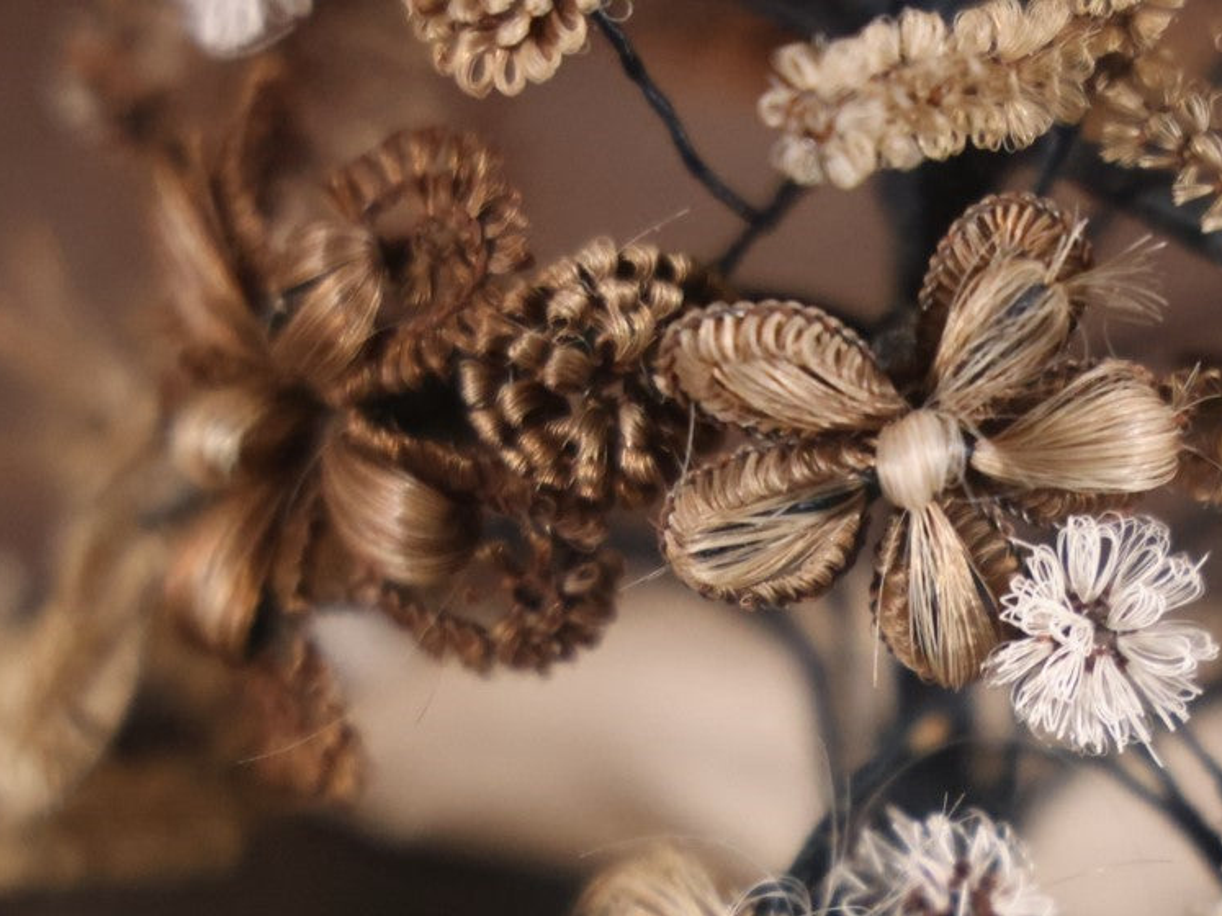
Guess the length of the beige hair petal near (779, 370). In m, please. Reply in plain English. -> It measures roughly 0.017 m.
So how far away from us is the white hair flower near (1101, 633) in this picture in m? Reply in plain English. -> That's 0.235 m.
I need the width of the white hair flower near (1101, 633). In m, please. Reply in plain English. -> 0.015 m or so.
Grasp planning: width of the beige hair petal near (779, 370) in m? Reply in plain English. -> Looks like 0.009 m.
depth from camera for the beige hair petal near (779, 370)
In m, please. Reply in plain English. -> I'd estimate 0.232 m.
